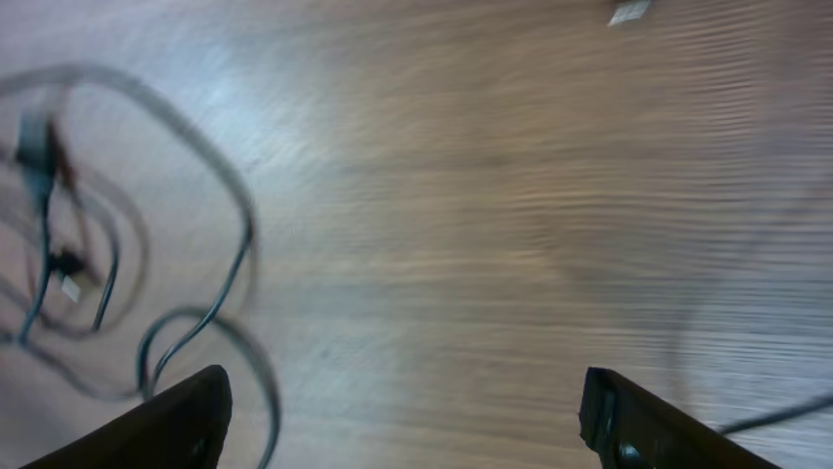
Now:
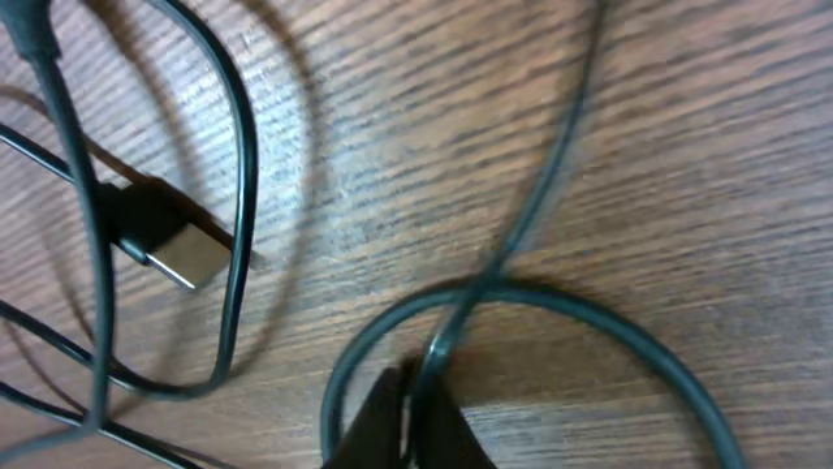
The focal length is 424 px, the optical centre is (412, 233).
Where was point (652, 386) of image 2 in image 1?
[248, 363]
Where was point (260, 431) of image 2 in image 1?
[106, 353]
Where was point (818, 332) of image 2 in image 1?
[289, 355]
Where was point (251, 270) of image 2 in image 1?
[116, 286]
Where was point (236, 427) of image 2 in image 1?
[95, 350]
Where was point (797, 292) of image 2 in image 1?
[284, 341]
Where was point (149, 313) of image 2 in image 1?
[64, 290]
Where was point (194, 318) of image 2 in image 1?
[86, 298]
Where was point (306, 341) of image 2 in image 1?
[133, 319]
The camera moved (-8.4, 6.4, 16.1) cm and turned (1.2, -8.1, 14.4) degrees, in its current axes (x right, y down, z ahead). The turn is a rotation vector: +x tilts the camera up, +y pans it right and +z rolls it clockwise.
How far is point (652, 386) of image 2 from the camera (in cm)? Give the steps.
In image 1: (248, 363)
Lens distortion: small
Corrected for the turn = (248, 363) rotated by (-1.2, 8.1, -14.4) degrees = (349, 396)
Parallax in x = 349 - 652 = -303 px
Pixels from centre = 349 - 412 = -63 px
Depth = (focal length * move right - pixels from centre * move ahead) / parallax = (424 * (-8.4) - (-63) * 16.1) / (-303) = (-3561.6 - (-1014.3)) / (-303) = -2547.3 / (-303) = 8.4 cm
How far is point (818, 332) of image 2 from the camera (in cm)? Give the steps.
In image 1: (289, 355)
Lens distortion: small
Corrected for the turn = (289, 355) rotated by (-1.2, 8.1, -14.4) degrees = (385, 380)
Parallax in x = 385 - 818 = -433 px
Pixels from centre = 385 - 412 = -27 px
Depth = (focal length * move right - pixels from centre * move ahead) / parallax = (424 * (-8.4) - (-27) * 16.1) / (-433) = (-3561.6 - (-434.7)) / (-433) = -3126.9 / (-433) = 7.2 cm
